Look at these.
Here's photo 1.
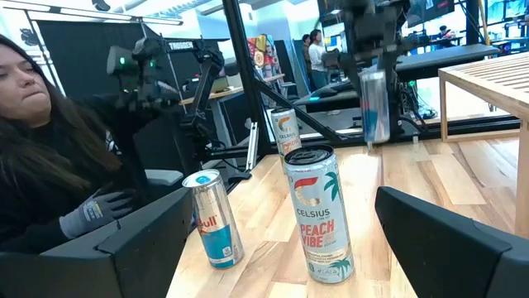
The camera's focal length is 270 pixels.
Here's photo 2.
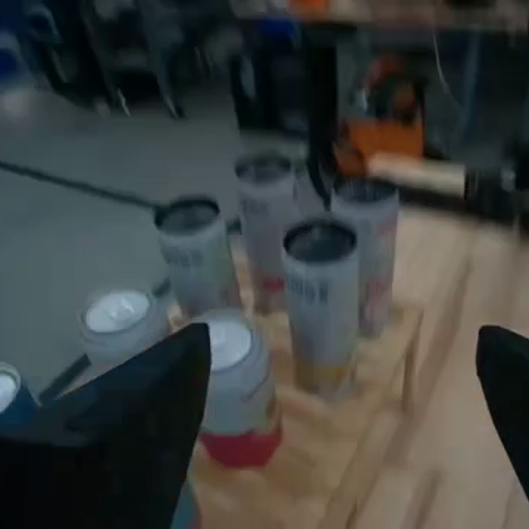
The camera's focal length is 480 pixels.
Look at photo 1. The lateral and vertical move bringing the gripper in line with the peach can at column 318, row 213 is 1.9 inches right and 4.2 inches down.
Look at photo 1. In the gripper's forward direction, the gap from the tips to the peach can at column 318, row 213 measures 5.8 inches.
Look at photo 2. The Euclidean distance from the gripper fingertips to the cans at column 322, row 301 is 9.2 inches.
